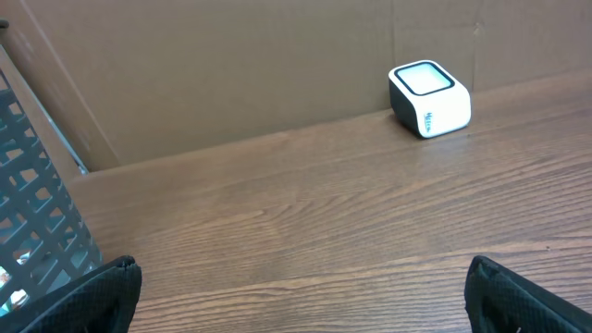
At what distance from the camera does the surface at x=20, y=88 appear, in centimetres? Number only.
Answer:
62.6
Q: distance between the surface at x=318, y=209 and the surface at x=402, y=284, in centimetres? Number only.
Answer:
14.5
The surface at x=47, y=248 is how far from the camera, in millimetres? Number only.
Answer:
247
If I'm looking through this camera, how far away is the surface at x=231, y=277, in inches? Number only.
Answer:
12.7
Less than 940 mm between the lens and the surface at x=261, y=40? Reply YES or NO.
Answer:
YES
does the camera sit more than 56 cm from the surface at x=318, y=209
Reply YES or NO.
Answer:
NO
